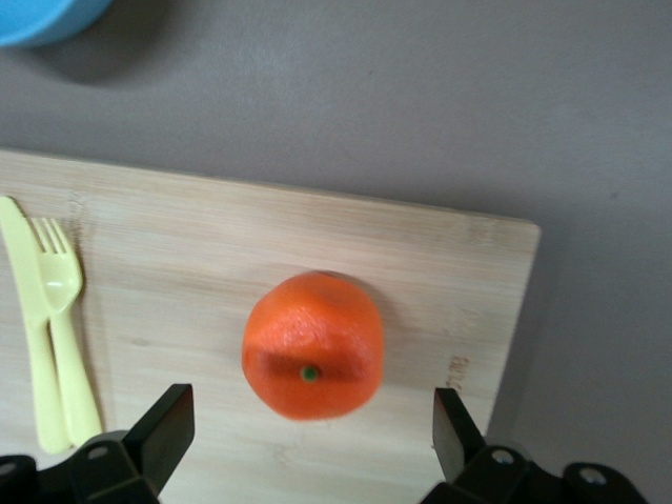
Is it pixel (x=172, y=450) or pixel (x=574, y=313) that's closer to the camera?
pixel (x=172, y=450)
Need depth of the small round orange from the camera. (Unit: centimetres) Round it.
approx. 18 cm
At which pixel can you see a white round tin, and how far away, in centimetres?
I can't spot any white round tin.
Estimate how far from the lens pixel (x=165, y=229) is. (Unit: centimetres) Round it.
approx. 23 cm
